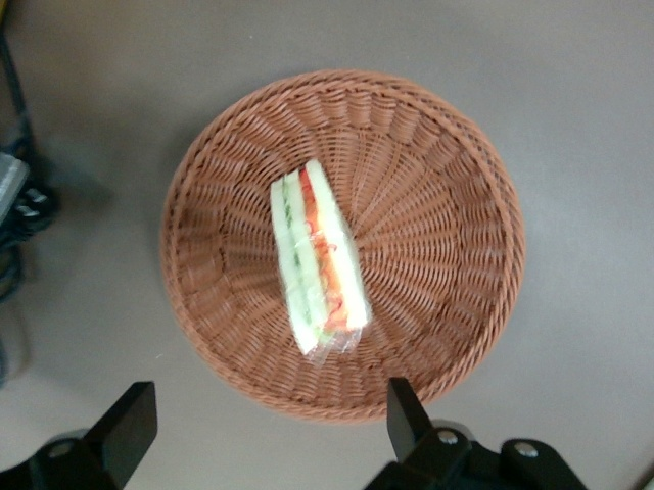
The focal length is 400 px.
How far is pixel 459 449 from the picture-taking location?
0.10 meters

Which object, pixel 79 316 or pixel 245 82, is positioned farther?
pixel 79 316

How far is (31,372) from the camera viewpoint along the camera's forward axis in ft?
1.35

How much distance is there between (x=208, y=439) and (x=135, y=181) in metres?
0.28

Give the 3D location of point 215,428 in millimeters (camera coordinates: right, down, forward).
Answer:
(-122, 189, 419)

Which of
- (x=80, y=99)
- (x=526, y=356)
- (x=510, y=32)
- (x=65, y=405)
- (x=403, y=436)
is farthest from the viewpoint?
(x=65, y=405)

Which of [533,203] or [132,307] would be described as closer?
[533,203]

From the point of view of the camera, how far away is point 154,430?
0.14m

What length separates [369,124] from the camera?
1.076 feet

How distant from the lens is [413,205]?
13.57 inches

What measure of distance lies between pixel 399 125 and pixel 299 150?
0.280 ft

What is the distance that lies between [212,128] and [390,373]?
0.26 m

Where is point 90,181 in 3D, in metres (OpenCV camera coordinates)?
(-0.223, -0.064, 0.367)

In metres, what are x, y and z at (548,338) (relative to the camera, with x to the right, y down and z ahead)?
(0.213, 0.086, 0.384)

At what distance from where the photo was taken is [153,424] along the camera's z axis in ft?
0.46

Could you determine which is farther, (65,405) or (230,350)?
(65,405)

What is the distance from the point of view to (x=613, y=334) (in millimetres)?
380

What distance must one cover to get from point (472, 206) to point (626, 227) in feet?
0.50

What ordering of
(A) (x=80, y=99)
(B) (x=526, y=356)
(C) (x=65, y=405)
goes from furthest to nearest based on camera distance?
1. (C) (x=65, y=405)
2. (B) (x=526, y=356)
3. (A) (x=80, y=99)

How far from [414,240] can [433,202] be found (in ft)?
0.12

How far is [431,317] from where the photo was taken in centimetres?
37.0

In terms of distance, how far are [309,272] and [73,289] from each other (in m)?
0.27

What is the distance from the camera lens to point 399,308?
0.37 meters
